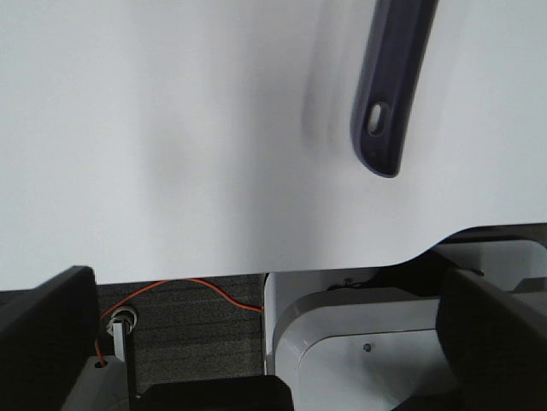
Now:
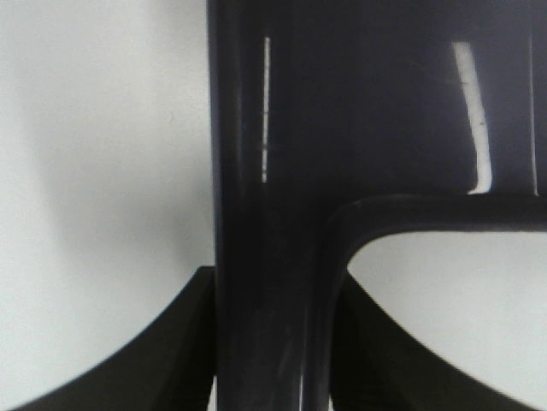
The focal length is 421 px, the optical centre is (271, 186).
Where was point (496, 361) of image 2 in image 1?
[475, 107]
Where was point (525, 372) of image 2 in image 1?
[492, 117]
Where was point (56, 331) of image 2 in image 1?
[210, 59]
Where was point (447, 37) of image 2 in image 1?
out of view
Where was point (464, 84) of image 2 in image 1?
out of view
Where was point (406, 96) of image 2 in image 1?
out of view
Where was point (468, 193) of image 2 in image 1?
out of view
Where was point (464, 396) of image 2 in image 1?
on the gripper
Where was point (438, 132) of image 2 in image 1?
out of view
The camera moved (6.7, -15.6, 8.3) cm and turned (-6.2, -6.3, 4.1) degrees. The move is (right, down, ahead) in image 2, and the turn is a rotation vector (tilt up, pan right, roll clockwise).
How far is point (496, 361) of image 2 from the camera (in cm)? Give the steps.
In image 1: (475, 107)
Lens distortion: small
With the camera's turn undone = (475, 107) rotated by (6.2, 6.3, -4.1) degrees = (534, 34)
Shift in y = 34 − 361 = -327 px
Pixels from centre = 34 − 186 = -152 px
Depth = (focal length × move down − pixels from centre × move ahead) / shift = (421 × (-15.6) − (-152) × 8.3) / (-327) = (-6567.6 − (-1261.6)) / (-327) = -5306 / (-327) = 16.2 cm
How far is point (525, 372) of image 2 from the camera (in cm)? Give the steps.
In image 1: (492, 117)
Lens distortion: small
With the camera's turn undone = (492, 117) rotated by (6.2, 6.3, -4.1) degrees = (554, 44)
Shift in y = 44 − 372 = -328 px
Pixels from centre = 44 − 186 = -142 px
Depth = (focal length × move down − pixels from centre × move ahead) / shift = (421 × (-15.6) − (-142) × 8.3) / (-328) = (-6567.6 − (-1178.6)) / (-328) = -5389 / (-328) = 16.4 cm
